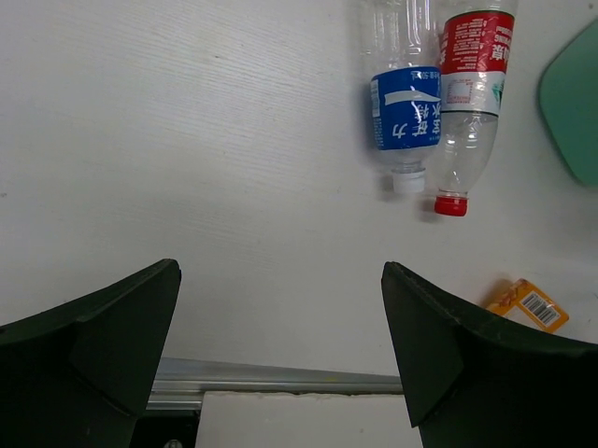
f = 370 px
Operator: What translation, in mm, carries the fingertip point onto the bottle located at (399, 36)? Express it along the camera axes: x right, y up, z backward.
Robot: (115, 211, -222)
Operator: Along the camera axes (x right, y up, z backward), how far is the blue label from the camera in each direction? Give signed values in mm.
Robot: (100, 117, -320)
